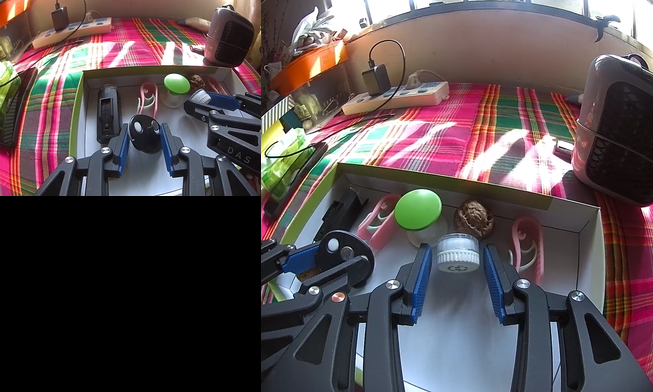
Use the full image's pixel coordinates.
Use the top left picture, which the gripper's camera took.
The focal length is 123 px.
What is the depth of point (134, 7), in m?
0.376
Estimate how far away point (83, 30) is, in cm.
25.5
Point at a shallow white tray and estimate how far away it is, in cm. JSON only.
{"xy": [76, 99], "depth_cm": 11.0}
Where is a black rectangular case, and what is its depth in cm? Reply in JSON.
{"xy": [108, 114], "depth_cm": 11.8}
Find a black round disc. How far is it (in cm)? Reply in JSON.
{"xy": [145, 134], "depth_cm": 10.4}
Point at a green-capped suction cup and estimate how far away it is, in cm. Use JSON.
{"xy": [175, 85], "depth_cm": 13.8}
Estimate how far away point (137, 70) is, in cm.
15.1
